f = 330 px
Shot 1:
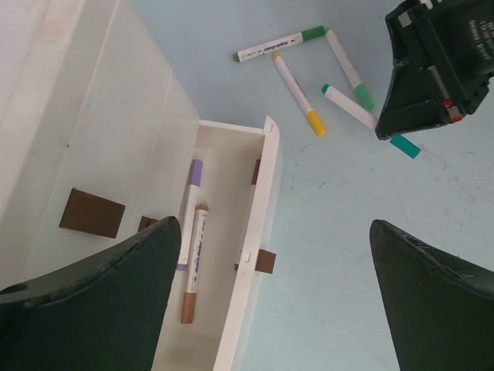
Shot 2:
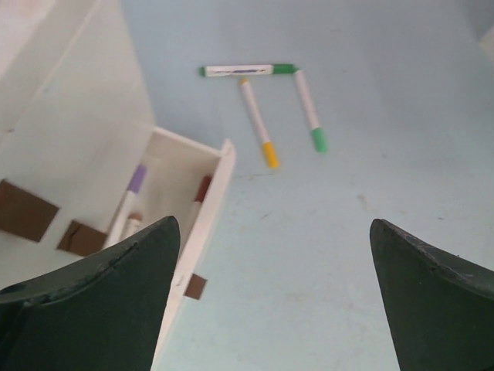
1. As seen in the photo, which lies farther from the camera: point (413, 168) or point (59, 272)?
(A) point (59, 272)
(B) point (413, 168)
B
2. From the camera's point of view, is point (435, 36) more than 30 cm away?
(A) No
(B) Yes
B
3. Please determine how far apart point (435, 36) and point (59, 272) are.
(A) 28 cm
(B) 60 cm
B
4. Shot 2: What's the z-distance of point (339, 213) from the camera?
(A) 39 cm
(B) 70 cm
A
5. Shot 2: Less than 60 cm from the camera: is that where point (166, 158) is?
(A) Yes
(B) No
A
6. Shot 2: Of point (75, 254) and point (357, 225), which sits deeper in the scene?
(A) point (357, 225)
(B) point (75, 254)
A
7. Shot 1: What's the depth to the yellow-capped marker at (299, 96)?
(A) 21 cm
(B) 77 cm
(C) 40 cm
C
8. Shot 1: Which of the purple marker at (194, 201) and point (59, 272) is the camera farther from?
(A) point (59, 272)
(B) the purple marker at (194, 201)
B
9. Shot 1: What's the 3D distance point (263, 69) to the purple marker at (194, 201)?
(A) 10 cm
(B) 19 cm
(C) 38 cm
B
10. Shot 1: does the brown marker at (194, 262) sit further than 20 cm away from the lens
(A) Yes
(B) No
A
